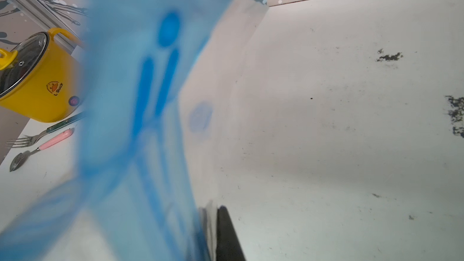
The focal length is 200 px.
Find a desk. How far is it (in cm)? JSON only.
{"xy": [359, 173], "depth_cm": 22.4}
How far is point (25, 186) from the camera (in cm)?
41.2
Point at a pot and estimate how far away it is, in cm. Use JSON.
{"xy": [35, 93], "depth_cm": 40.1}
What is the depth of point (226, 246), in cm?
6.9
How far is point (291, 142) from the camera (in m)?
0.266
